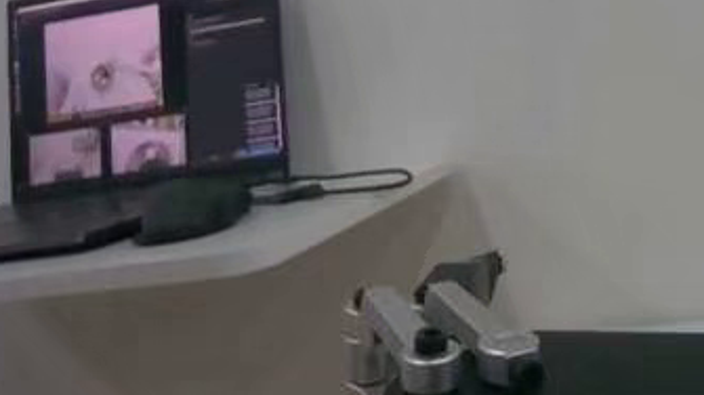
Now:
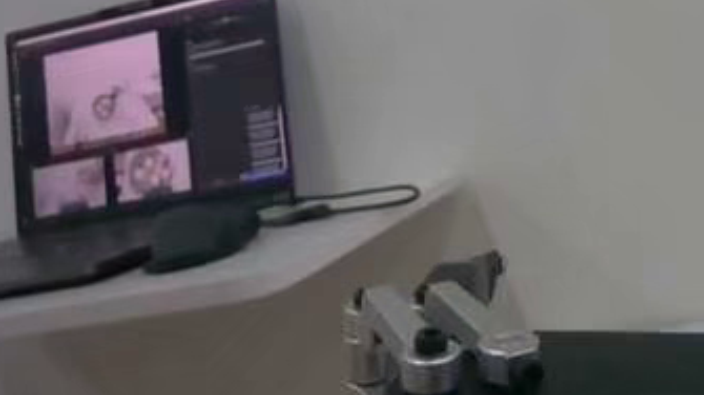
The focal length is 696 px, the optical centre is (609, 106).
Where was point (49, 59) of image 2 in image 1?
[49, 28]
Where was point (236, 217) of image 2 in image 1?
[229, 193]
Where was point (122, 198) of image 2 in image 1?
[117, 169]
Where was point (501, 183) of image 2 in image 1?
[495, 172]
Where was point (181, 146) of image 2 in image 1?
[178, 120]
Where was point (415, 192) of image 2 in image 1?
[407, 176]
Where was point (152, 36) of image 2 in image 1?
[153, 9]
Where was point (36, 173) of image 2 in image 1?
[32, 140]
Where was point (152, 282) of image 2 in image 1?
[142, 253]
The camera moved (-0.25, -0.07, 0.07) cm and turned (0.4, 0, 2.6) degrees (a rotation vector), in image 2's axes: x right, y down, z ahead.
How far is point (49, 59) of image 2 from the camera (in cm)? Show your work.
In image 1: (49, 28)
Lens distortion: too large to triangulate
Depth ≈ 83.4 cm
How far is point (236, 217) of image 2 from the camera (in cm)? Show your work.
In image 1: (229, 193)
Lens distortion: small
With the camera's turn undone = (229, 193) rotated by (-0.4, 0, -2.6) degrees = (233, 215)
Disparity in x = 233 - 236 = -3 px, too small to triangulate
Depth ≈ 53.3 cm
